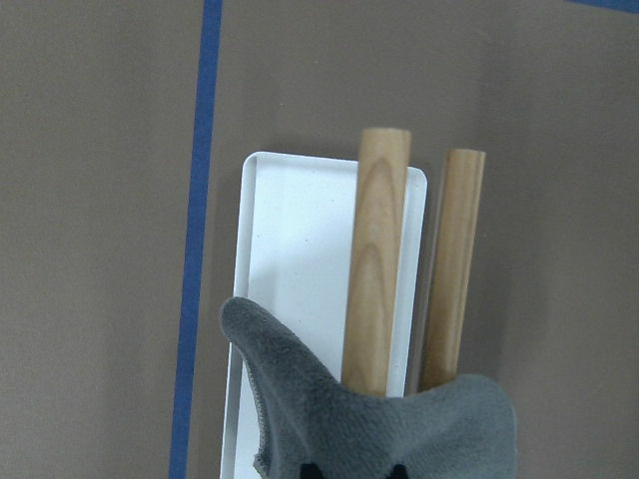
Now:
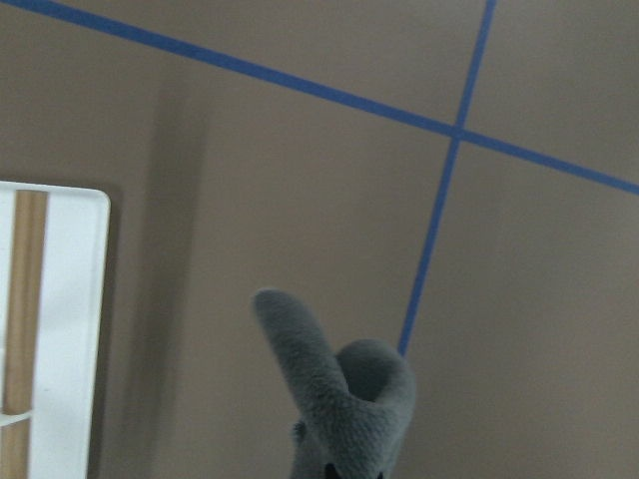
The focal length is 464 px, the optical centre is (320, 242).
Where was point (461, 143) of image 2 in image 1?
out of view
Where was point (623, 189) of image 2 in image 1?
out of view
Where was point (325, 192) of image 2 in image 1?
out of view
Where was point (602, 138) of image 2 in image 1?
out of view
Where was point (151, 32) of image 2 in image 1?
out of view
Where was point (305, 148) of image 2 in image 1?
[629, 92]
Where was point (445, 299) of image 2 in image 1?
out of view
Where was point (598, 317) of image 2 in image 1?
out of view
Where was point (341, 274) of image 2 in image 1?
out of view
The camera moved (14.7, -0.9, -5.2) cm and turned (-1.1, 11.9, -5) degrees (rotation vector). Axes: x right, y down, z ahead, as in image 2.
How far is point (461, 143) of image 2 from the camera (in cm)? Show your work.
In image 1: out of view, so can't triangulate
Estimated depth ≈ 41.6 cm
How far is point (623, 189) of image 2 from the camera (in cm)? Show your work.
In image 1: out of view, so can't triangulate
Estimated depth ≈ 48.5 cm
